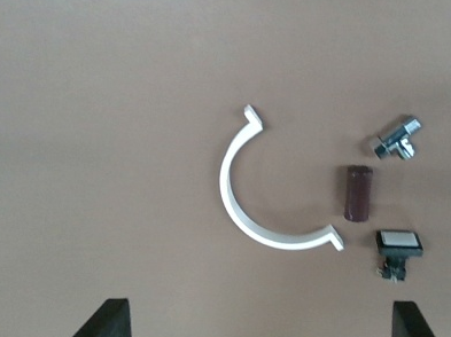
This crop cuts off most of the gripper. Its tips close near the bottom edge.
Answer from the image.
What's the left-right and up-down distance between where the gripper is pointing and the brown cylinder located at x=358, y=174?
Answer: Right 9 centimeters, up 1 centimeter
From where this photo was taken, how far away is the brown cylinder located at x=358, y=174?
Answer: 50 centimeters
